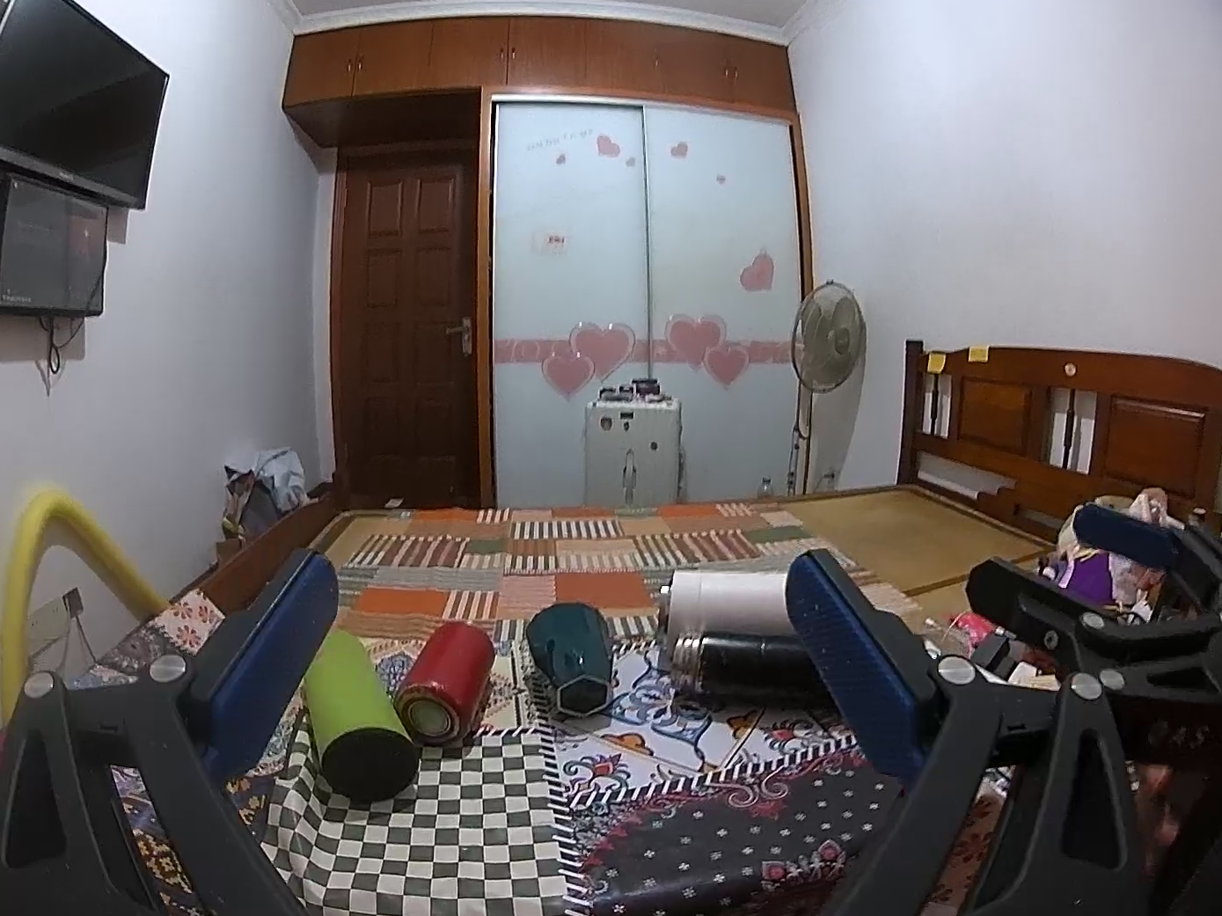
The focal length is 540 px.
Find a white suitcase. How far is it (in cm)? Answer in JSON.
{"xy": [633, 452], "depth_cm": 201.5}
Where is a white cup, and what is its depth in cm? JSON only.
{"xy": [726, 603], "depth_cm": 43.3}
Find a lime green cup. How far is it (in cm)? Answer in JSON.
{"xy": [354, 717], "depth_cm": 28.0}
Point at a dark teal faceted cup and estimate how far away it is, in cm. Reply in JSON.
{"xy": [571, 655], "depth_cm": 38.8}
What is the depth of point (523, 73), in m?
2.186
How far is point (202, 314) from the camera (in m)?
1.644
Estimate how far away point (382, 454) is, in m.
2.933
